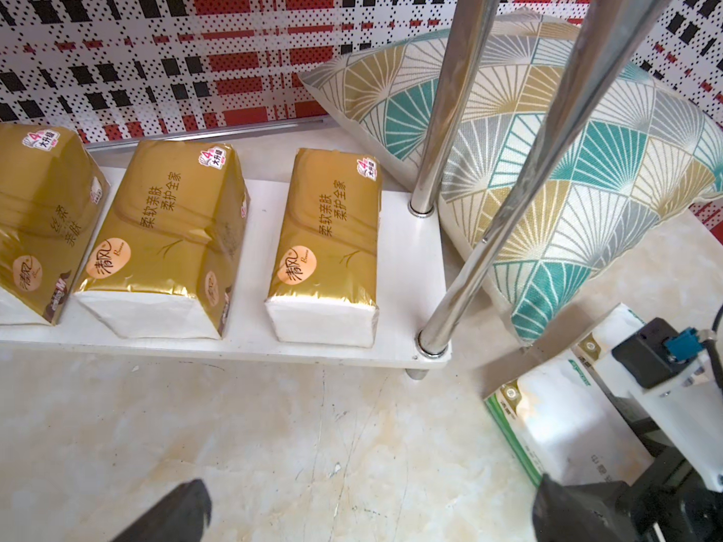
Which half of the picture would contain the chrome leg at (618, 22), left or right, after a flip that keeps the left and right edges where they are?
right
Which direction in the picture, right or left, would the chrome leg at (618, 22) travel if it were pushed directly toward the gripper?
left
